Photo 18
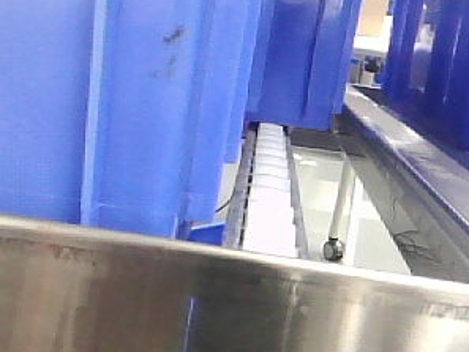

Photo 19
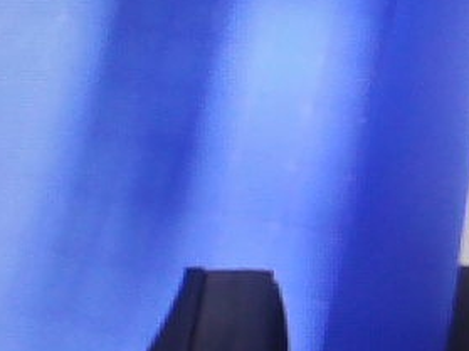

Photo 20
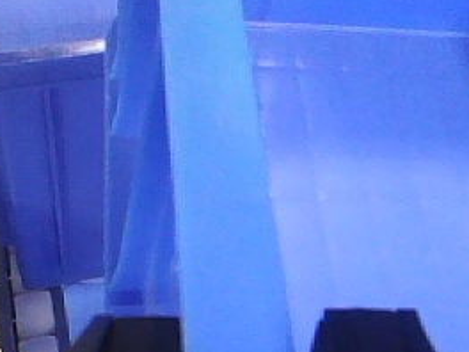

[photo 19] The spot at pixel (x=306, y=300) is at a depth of 0.277 meters.
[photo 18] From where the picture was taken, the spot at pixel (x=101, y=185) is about 0.232 meters away.
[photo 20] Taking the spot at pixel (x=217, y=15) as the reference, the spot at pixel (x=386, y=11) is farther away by 0.214 meters.
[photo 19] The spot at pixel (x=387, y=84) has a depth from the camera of 0.124 meters.
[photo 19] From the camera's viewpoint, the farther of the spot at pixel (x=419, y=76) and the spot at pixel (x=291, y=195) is the spot at pixel (x=291, y=195).
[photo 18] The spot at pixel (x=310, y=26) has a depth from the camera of 0.758 meters.
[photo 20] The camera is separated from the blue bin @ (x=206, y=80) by 0.149 meters.
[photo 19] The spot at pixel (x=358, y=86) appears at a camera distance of 0.296 meters.
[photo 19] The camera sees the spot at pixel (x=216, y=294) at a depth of 0.103 meters.
